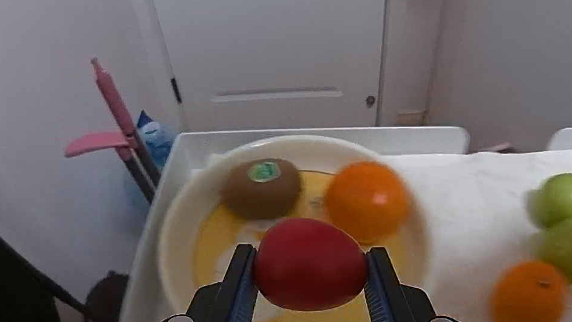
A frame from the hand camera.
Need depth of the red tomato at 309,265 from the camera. approx. 9.8cm
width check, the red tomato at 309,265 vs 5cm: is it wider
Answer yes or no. no
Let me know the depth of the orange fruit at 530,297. approx. 19.8cm
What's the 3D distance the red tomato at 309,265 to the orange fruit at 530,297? approx. 18.4cm
